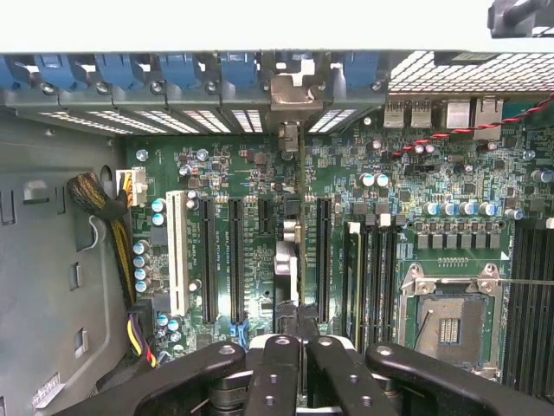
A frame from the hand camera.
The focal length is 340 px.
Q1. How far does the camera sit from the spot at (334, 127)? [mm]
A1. 201 mm.

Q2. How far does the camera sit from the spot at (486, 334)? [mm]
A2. 251 mm.

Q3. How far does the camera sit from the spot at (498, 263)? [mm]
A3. 246 mm.

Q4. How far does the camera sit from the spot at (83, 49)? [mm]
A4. 86 mm.

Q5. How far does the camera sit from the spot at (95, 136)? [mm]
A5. 205 mm.

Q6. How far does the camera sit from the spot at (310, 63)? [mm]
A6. 120 mm.

